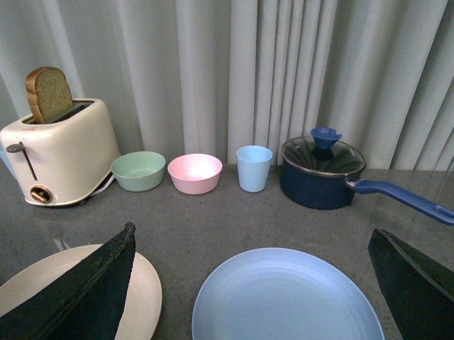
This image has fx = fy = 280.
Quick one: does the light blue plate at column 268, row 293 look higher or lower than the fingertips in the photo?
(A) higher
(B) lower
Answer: B
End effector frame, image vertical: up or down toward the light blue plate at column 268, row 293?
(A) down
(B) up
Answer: A
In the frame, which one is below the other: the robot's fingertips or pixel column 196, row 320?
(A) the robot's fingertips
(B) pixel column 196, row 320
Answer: B
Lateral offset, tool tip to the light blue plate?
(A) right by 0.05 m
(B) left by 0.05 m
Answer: A
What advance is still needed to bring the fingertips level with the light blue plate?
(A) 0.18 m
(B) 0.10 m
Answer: A
